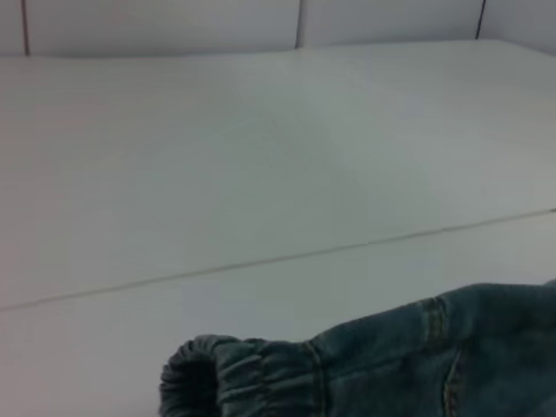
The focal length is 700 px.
Measured from the camera, the surface at [436, 257] is 50.1 cm away.
Measured from the camera, the surface at [35, 345] is 36.6 cm away.
Measured from the camera, the surface at [250, 96] is 84.6 cm away.
Measured from the camera, the surface at [57, 240] is 47.4 cm away.
Measured from the camera, the surface at [279, 327] is 40.1 cm away.
